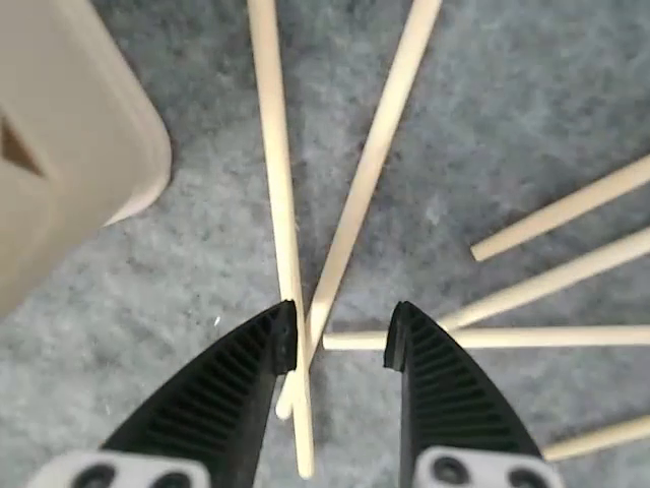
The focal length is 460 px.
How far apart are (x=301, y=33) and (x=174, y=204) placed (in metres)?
0.058

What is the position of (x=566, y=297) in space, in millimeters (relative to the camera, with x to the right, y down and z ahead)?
(70, 16, 139)

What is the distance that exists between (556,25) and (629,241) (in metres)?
0.063

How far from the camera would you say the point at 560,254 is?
0.438 feet

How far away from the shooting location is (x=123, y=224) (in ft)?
0.437

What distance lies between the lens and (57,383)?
0.159 m

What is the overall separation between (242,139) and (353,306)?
6.0 cm

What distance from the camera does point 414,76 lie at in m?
0.114

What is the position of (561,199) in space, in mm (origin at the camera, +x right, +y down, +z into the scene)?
(62, -12, 126)

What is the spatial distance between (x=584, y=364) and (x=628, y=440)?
0.039 m

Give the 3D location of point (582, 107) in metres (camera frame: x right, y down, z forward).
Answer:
(0.063, -0.035, 0.116)

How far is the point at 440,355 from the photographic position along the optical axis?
106 mm

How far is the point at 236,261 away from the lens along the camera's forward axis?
0.137 m

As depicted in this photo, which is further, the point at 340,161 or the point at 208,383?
the point at 340,161

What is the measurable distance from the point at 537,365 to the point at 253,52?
0.126 metres

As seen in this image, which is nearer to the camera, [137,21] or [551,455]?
[137,21]

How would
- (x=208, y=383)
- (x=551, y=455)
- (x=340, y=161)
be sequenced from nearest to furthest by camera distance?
1. (x=208, y=383)
2. (x=340, y=161)
3. (x=551, y=455)

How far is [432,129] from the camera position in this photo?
0.392 ft

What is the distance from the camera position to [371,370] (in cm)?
15.3

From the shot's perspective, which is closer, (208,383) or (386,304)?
(208,383)

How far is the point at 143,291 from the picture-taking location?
0.143 m

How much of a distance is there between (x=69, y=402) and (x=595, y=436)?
0.608 feet

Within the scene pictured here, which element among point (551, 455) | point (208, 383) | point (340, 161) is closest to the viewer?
point (208, 383)
